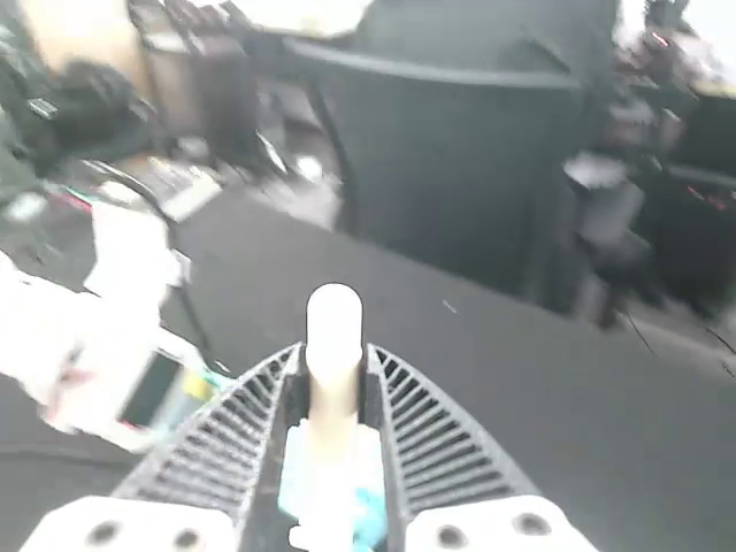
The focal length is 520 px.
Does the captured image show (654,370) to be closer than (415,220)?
Yes

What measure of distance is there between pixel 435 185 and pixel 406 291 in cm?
25.8

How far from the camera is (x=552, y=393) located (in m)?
0.462

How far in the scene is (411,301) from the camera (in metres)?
0.579

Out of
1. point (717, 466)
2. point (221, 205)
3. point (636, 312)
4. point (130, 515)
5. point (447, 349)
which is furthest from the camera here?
point (636, 312)

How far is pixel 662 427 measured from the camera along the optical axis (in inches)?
16.79

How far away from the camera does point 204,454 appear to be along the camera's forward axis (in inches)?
3.50

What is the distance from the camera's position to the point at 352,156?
2.719 feet

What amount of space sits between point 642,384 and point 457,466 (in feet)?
1.476

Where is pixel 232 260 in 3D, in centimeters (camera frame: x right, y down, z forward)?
(-16.7, -1.2, 67.6)

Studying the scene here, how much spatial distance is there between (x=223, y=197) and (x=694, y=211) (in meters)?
1.429

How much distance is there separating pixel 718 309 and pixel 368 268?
153.7 centimetres

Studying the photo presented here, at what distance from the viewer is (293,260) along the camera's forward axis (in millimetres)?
667

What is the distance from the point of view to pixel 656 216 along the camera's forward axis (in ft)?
5.343

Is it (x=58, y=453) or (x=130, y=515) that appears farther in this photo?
(x=58, y=453)

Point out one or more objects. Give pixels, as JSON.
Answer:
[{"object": "white stick", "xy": [336, 334]}]

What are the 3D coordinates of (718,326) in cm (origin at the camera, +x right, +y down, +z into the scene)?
(112.9, 17.7, 165.6)

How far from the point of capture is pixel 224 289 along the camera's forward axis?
2.047ft
